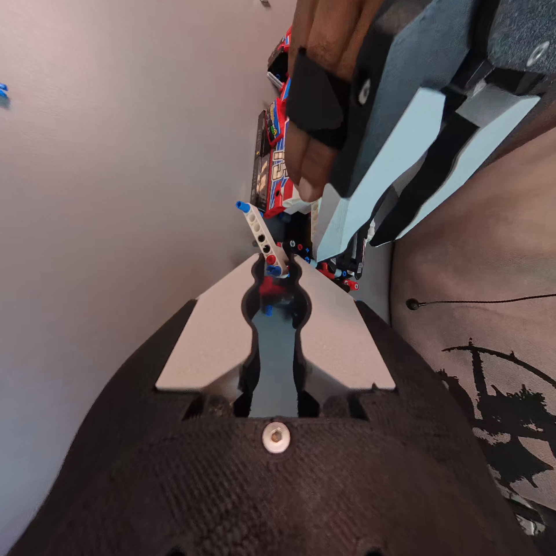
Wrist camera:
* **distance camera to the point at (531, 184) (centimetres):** 23.3
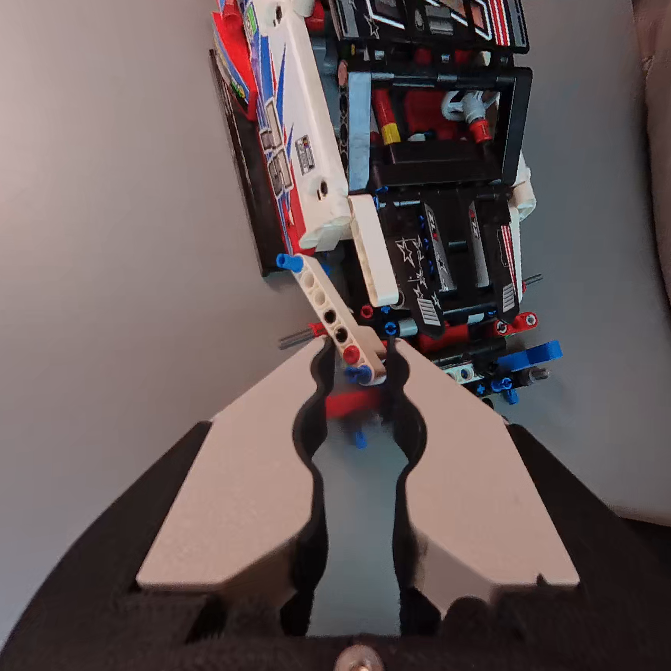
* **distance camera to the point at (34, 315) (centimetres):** 16.0
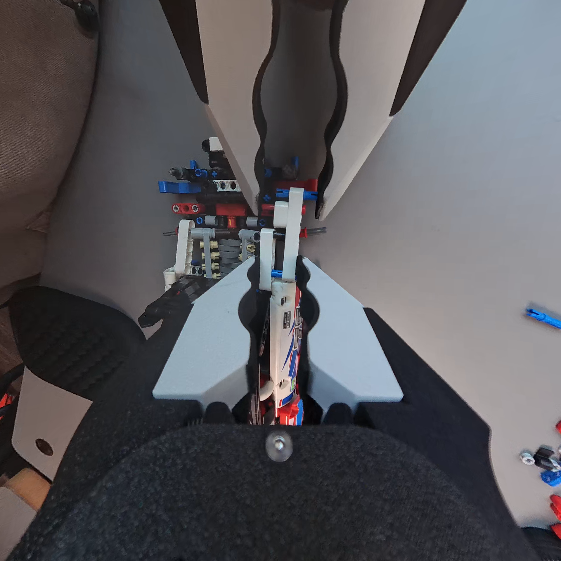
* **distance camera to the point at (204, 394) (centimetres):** 6.3
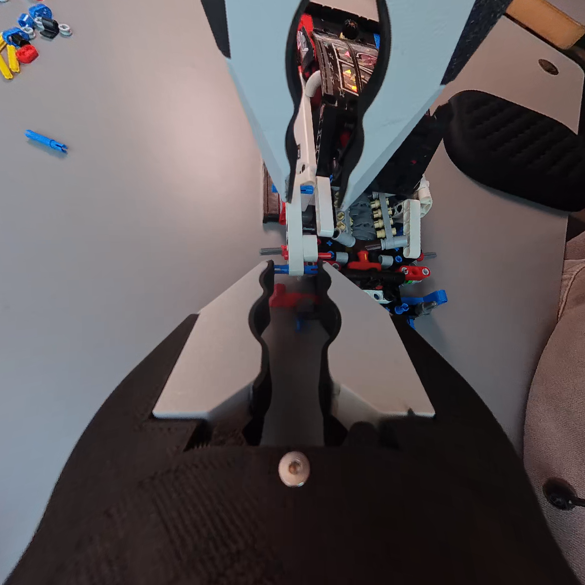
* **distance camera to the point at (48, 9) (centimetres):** 20.9
